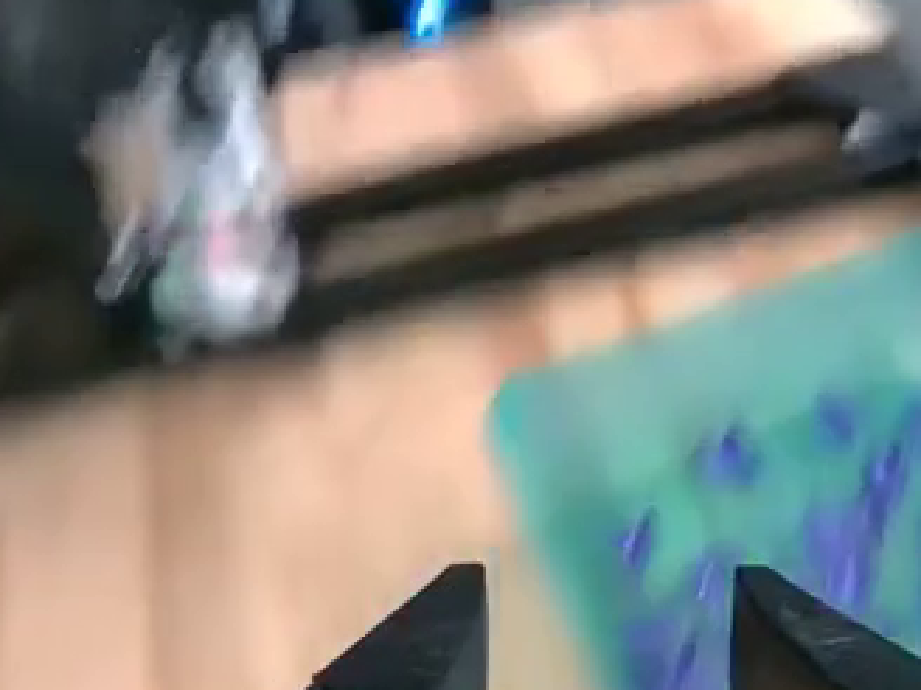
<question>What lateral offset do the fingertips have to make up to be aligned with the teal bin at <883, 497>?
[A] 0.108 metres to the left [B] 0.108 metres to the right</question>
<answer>[B] 0.108 metres to the right</answer>
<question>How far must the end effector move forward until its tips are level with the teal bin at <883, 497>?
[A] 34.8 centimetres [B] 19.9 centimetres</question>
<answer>[B] 19.9 centimetres</answer>
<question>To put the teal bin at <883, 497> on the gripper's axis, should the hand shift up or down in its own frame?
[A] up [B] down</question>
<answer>[B] down</answer>
